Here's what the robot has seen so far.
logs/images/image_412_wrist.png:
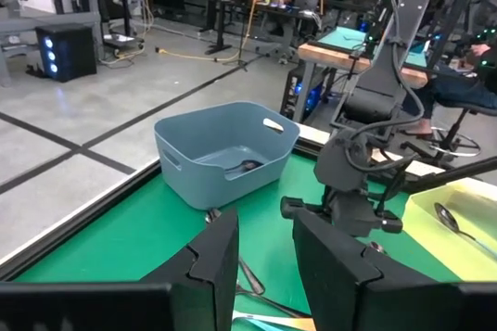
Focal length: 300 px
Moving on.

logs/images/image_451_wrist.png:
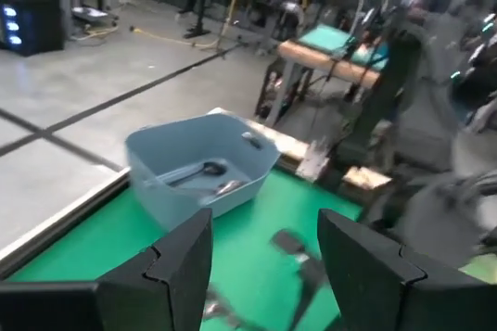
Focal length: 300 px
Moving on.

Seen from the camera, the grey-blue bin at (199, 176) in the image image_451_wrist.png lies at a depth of 65.2 cm.
